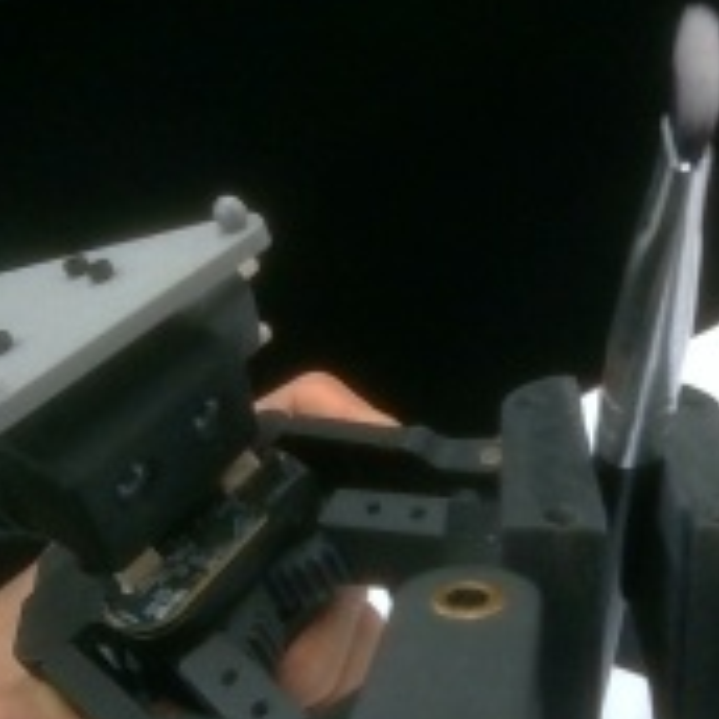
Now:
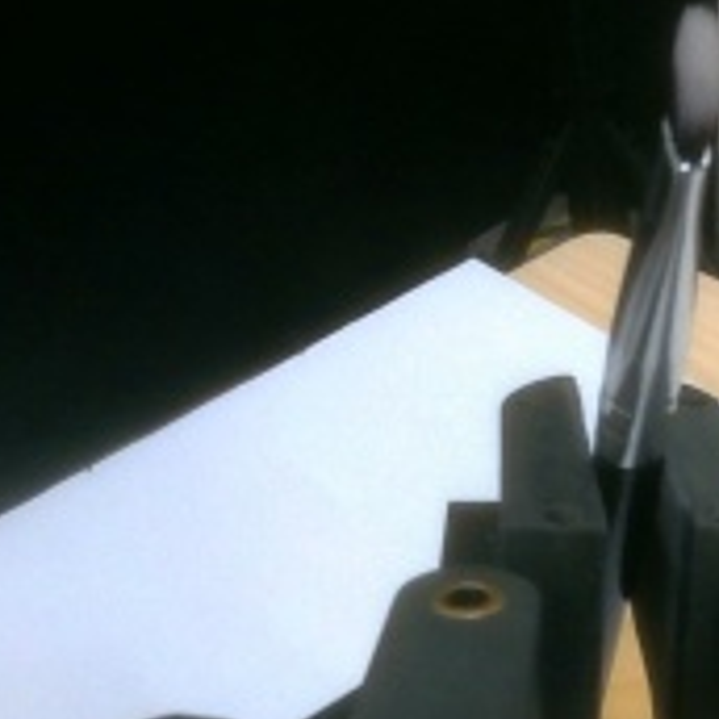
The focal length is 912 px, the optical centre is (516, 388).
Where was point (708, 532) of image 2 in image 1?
on the gripper
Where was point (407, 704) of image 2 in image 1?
on the gripper
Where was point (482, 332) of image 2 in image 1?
out of view
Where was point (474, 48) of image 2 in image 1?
out of view
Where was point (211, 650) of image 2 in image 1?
out of view
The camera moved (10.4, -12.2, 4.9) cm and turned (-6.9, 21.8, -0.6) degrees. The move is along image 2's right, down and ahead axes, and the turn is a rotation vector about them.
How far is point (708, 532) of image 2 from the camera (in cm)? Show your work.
Match in image 1: it moves with the camera, so can't triangulate
Depth by eye: about 7.6 cm
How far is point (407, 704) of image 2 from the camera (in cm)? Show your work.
Match in image 1: it moves with the camera, so can't triangulate
Depth by eye: about 5.8 cm
